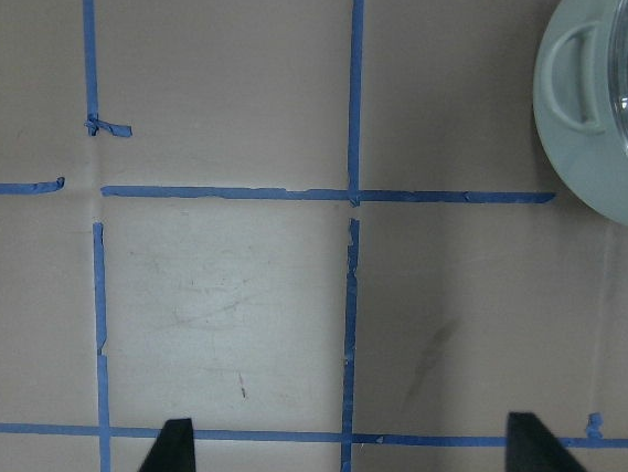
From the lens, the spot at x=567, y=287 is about 48 cm away.
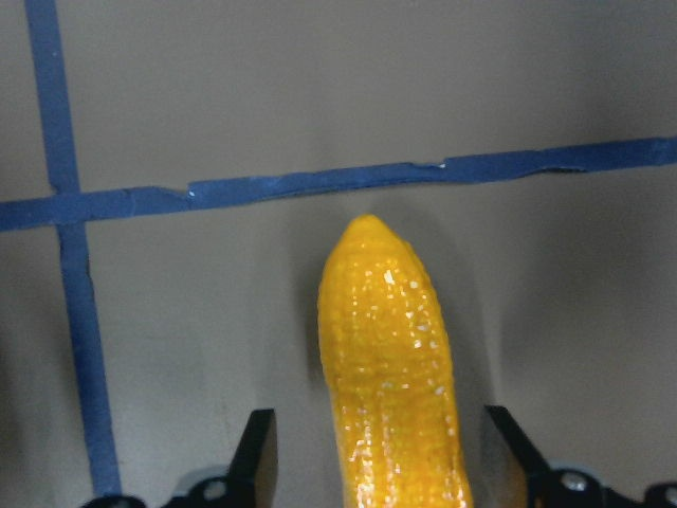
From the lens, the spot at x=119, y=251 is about 17 cm away.
